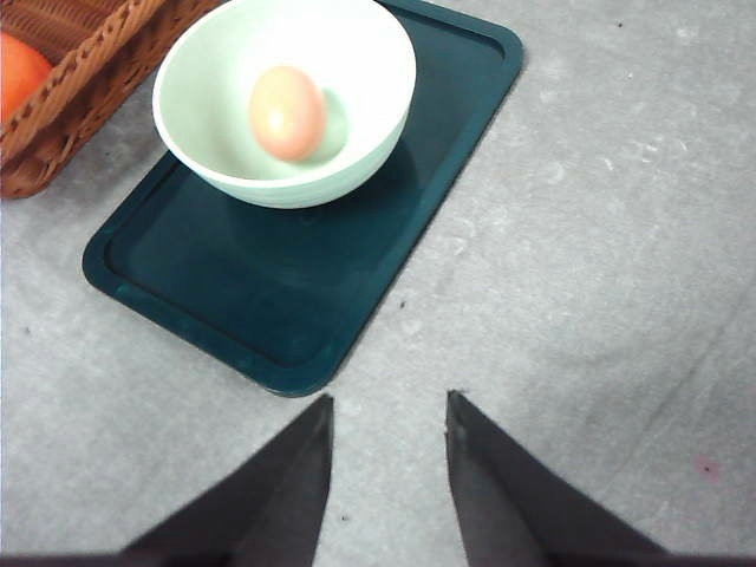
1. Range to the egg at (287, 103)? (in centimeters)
28.8 centimeters.
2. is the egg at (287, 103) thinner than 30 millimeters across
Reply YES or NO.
NO
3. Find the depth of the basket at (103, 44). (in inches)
That's 11.5 inches.
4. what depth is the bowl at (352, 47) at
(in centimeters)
30.8 centimeters or so.
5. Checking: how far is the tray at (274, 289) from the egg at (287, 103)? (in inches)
4.0 inches or so.
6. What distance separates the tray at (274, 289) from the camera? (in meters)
0.288 meters or so.
